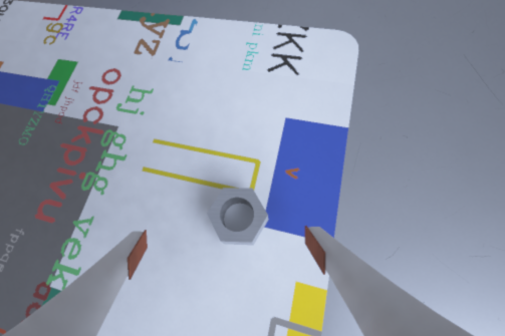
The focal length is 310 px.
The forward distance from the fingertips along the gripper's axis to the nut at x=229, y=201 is 3 cm.
